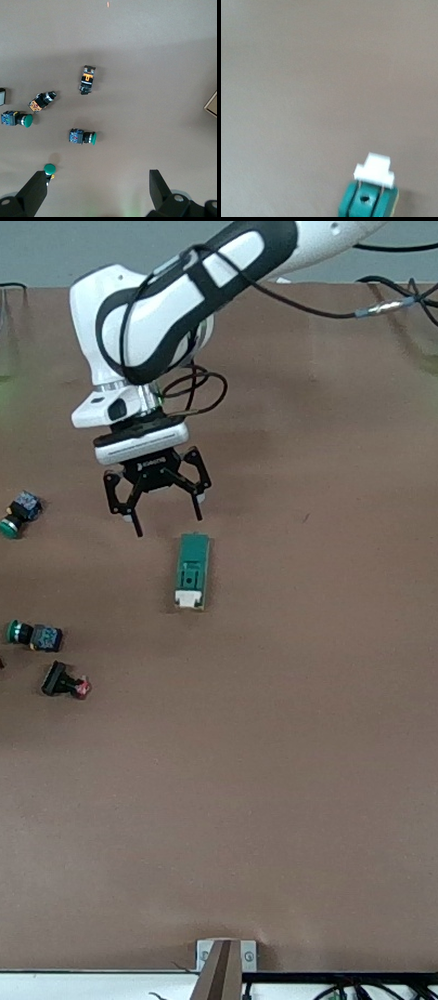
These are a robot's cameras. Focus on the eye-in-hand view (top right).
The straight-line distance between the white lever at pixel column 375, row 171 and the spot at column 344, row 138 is 9.7 centimetres.
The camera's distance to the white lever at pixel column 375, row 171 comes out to 25.1 centimetres.
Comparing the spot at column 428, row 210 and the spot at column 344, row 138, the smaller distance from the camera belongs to the spot at column 428, row 210.
